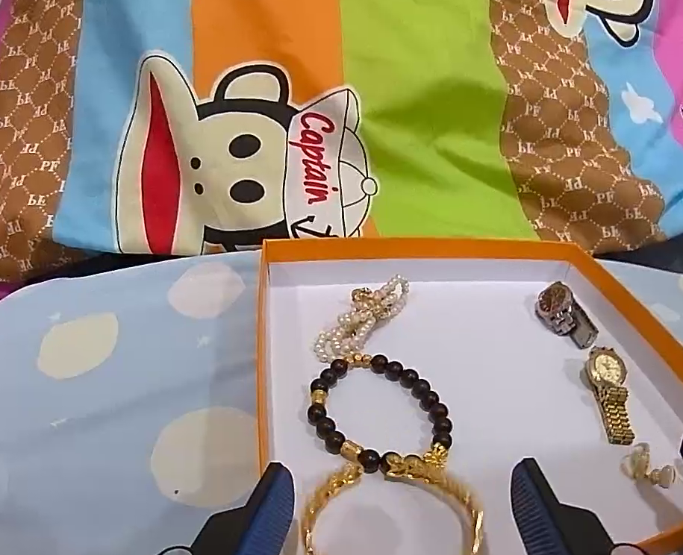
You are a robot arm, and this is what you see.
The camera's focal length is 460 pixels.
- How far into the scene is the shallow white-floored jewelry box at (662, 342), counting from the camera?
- Roughly 0.202 m from the viewpoint.
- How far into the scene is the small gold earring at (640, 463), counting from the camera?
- Roughly 0.157 m from the viewpoint.
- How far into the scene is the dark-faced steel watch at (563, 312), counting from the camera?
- Roughly 0.244 m from the viewpoint.
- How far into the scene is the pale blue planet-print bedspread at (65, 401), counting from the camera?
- Roughly 0.186 m from the viewpoint.
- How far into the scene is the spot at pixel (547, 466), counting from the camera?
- Roughly 0.163 m from the viewpoint.
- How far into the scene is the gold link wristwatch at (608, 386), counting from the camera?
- Roughly 0.194 m from the viewpoint.
